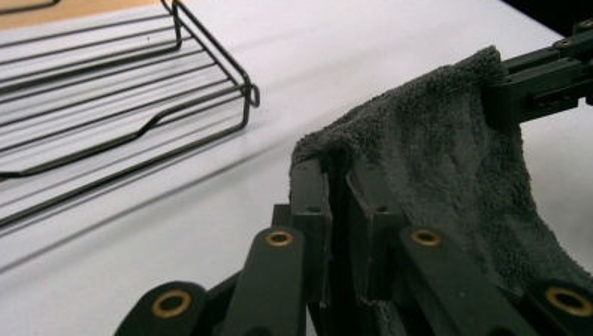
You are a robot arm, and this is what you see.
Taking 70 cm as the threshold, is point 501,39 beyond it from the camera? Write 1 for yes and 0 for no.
0

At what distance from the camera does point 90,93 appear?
23.3 cm

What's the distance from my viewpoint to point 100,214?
18.1 cm

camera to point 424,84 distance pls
13.1 cm

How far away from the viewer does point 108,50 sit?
26.4 cm

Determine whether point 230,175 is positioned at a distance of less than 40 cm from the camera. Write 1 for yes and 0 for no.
1

